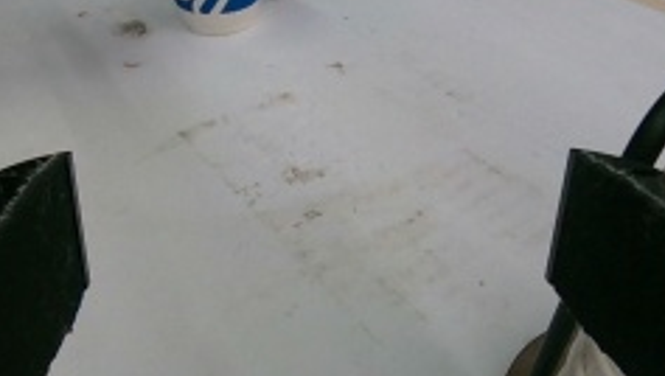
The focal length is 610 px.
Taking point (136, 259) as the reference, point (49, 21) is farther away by 18 centimeters.
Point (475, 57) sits 42 centimeters from the camera.
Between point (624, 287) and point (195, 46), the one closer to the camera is point (624, 287).
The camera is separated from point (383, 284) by 26 centimeters.
